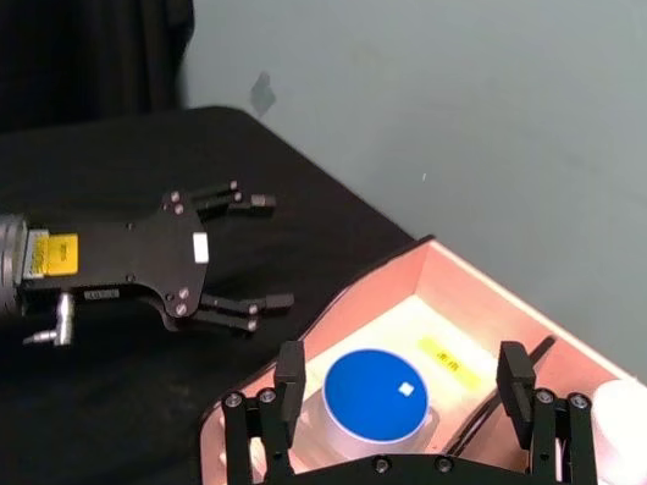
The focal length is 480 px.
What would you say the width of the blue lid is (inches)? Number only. 2
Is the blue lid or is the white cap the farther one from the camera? blue lid
